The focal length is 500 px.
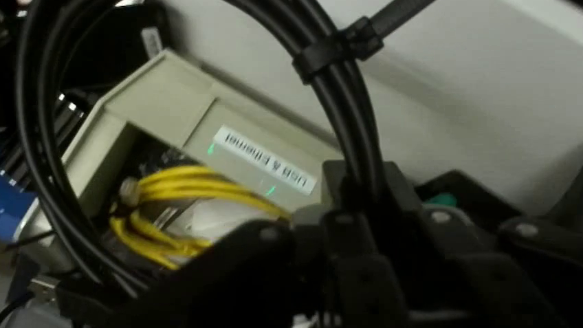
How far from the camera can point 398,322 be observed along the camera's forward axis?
0.273 feet

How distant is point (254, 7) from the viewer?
15.4cm

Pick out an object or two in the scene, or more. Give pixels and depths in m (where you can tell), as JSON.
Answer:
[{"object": "beige plastic bin", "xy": [170, 94], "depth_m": 0.374}, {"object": "coiled black cable", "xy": [346, 105]}]

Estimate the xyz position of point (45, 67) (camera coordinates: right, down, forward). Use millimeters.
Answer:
(-89, -35, 183)

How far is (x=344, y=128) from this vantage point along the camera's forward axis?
0.490 feet

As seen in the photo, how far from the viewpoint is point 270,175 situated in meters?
0.373

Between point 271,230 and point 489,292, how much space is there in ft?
0.168

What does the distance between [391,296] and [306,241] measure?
0.036 metres

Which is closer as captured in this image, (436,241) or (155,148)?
(436,241)

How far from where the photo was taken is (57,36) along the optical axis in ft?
0.590

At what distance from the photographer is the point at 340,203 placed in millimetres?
140

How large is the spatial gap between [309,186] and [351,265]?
0.898ft

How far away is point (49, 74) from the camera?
184 mm

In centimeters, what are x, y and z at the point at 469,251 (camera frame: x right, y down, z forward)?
(3.9, 1.9, 11.1)

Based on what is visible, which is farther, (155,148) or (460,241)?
(155,148)

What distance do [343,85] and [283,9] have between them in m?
0.029

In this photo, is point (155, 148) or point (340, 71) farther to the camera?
point (155, 148)

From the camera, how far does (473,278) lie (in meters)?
0.097
